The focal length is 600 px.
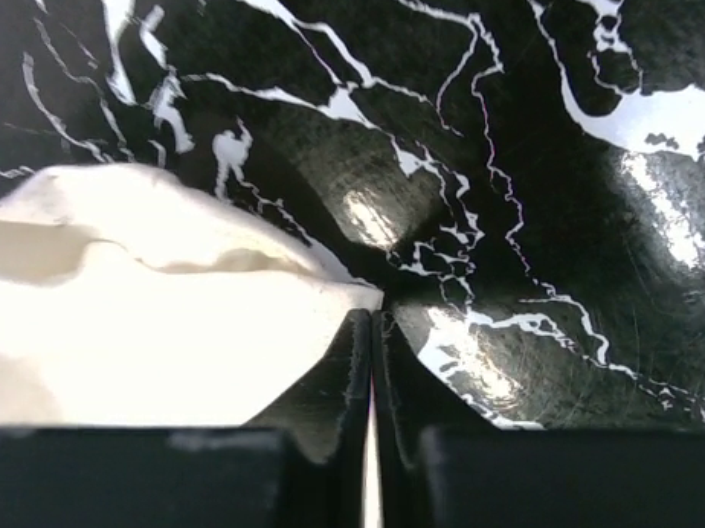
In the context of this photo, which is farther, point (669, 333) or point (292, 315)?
point (292, 315)

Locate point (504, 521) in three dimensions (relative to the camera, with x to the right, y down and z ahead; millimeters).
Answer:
(8, 13, 31)

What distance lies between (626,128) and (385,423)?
85mm

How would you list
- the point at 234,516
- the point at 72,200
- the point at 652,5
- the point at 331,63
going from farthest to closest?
the point at 72,200, the point at 331,63, the point at 652,5, the point at 234,516

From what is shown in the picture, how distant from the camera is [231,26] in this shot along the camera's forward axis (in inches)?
5.64

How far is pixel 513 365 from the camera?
15.6 centimetres

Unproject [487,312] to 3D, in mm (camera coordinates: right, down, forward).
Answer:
(35, 12, 152)

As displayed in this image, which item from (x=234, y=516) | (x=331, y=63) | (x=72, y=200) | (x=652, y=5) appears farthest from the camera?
(x=72, y=200)

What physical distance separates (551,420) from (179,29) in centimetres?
13.9

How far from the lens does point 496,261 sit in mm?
146

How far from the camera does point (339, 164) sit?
5.85 inches

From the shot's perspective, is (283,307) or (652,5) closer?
(652,5)

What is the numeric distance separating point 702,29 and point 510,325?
7.9cm

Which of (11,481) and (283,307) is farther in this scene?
(283,307)

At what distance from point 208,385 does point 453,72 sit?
4.39 inches

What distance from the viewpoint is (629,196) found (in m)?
0.130

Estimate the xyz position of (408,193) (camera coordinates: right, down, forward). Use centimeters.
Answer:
(1.4, -1.7, 14.6)

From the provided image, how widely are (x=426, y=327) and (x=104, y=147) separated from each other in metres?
0.103

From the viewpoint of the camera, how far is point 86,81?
0.533ft

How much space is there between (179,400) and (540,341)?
0.107 metres

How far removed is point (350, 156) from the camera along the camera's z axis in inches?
5.79

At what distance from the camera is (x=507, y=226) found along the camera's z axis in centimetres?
14.2

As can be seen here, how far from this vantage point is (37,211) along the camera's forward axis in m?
0.163
